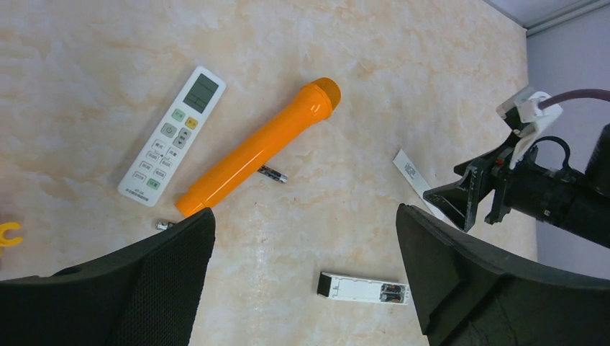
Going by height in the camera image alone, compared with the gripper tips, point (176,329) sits lower.
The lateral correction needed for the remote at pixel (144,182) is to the left.
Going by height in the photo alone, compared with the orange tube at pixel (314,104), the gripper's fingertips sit lower.
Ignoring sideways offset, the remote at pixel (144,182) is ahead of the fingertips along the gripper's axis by 9.6 centimeters.
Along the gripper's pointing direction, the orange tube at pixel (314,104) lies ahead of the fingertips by 21.5 centimeters.
